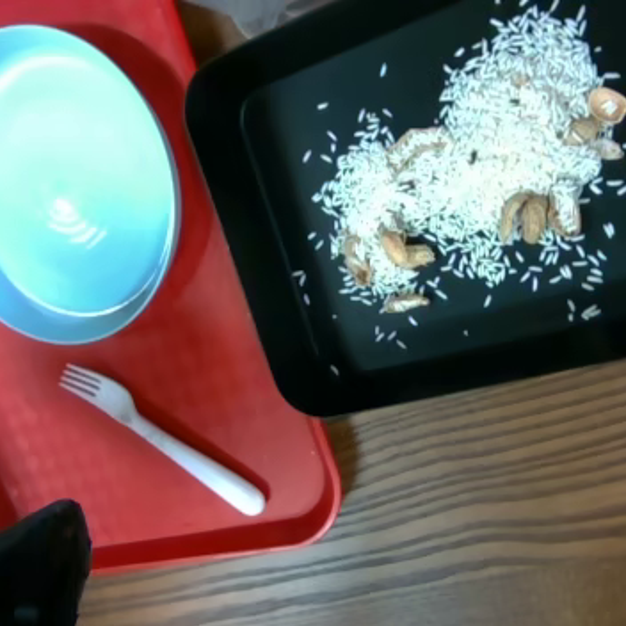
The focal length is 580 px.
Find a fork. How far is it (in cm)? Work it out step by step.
Pixel: (82, 383)
Edges: (65, 368), (264, 506)
Size in the image = sqrt((264 - 65)^2 + (506 - 368)^2) = 242 px
Real size ≈ 16.5 cm
Depth = focal length * real size / size in the image = 580 * 16.5 / 242 = 39.5 cm
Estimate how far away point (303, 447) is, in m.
0.355
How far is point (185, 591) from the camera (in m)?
0.416
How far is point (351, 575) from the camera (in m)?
0.370
